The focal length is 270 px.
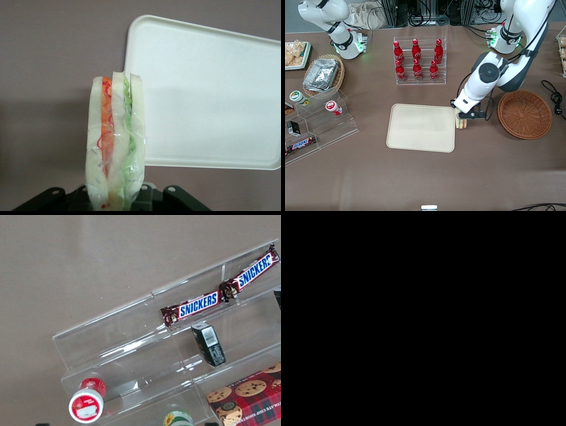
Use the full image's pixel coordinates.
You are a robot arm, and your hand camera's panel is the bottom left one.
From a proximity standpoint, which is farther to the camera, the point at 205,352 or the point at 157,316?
the point at 157,316

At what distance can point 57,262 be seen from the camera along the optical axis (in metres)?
0.567

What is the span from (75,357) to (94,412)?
8.35 inches

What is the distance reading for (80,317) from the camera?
57.4cm

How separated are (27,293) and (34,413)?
0.854 feet

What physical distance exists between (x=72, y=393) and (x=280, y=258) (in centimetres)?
51.2

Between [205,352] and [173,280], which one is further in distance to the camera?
[173,280]

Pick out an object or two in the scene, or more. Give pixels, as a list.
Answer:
- clear acrylic steps (198, 356)

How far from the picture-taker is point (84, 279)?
0.570 m

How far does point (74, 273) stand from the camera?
568 millimetres

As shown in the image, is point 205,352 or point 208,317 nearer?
point 205,352

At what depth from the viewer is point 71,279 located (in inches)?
22.41

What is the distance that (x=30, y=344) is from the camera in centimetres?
57.7

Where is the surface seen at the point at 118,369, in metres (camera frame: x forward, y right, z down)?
(0.588, -0.048, 0.107)

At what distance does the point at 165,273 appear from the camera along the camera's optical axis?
575mm

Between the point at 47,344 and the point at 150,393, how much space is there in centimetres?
24.3

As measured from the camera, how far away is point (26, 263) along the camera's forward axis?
1.849 feet

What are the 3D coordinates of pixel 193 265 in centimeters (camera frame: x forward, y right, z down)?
(57.7, 11.4, -11.7)
